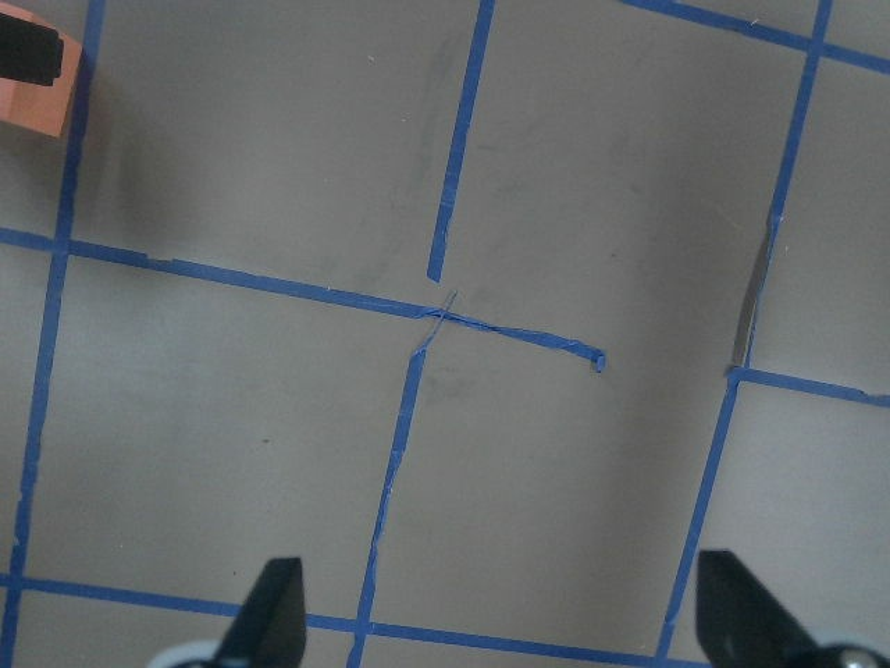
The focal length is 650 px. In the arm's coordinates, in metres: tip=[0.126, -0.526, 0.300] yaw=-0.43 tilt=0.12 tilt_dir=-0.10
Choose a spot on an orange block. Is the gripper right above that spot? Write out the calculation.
Orange block: at (29, 105)
Spot straight below the gripper: (419, 385)
Error right in the picture ≈ -0.224 m
Error up in the picture ≈ 0.180 m
Picture right, in the arm's axes = (cos(yaw), sin(yaw)) = (cos(-0.43), sin(-0.43)) = (0.909, -0.417)
Picture up, in the arm's axes = (-sin(yaw), cos(yaw)) = (0.417, 0.909)
Move = error right × picture right + error up × picture up = -0.224 × (0.909, -0.417) + 0.180 × (0.417, 0.909) = (-0.129, 0.257) m
Goal = tip + move = (0.126, -0.526) + (-0.129, 0.257) = (-0.003, -0.269) m
Length of the move = √((-0.129)² + 0.257²) = 0.288 m
Lined up (within 0.02 m)? 0.288 ≥ 0.02, so no
